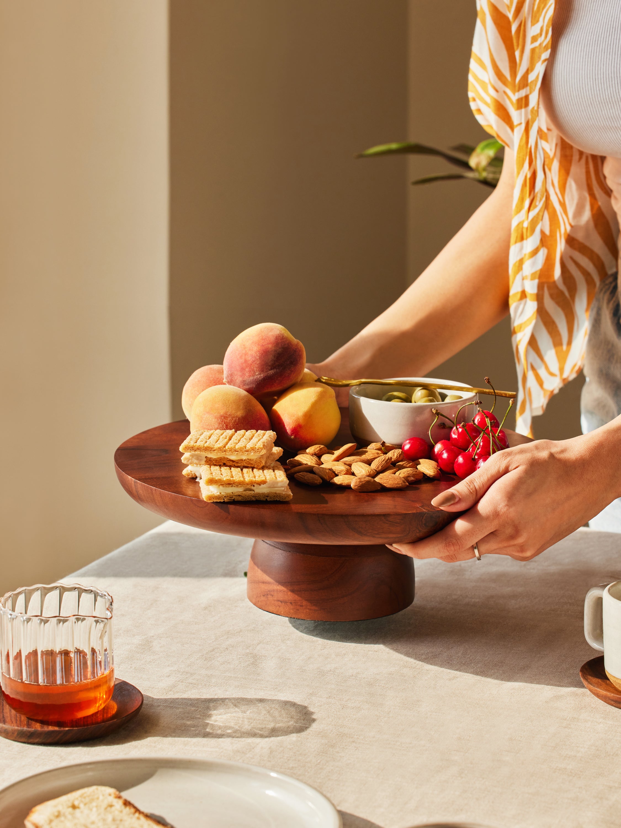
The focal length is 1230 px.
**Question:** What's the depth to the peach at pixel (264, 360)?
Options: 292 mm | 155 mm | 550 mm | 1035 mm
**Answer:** 1035 mm

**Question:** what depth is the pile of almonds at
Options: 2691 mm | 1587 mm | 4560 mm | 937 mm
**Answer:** 937 mm

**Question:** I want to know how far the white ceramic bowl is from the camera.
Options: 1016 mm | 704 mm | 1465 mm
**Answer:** 1016 mm

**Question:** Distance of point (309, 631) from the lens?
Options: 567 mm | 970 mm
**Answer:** 970 mm

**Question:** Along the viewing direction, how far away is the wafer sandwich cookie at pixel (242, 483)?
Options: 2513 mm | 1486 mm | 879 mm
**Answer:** 879 mm

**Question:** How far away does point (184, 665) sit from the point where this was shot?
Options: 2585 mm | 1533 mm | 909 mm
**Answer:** 909 mm

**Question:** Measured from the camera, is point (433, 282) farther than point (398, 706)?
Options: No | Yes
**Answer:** Yes

